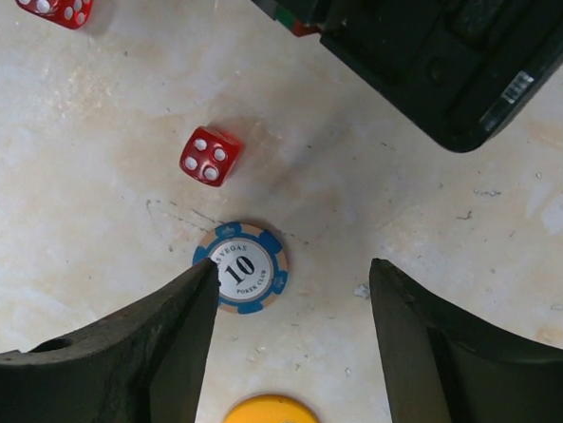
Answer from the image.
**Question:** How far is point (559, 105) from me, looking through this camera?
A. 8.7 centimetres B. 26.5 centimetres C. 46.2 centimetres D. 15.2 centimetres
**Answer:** D

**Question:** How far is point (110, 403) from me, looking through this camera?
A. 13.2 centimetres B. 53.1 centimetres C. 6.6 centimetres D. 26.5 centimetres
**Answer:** C

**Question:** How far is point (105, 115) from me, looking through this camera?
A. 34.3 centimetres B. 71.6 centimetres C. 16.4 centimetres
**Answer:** C

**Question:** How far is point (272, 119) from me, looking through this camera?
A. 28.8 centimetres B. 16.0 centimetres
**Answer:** B

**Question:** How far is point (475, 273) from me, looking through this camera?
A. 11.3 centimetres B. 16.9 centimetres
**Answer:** B

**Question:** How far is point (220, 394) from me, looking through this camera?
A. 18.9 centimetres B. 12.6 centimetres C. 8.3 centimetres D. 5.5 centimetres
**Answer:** A

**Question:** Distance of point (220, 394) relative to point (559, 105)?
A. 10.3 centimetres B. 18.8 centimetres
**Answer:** B

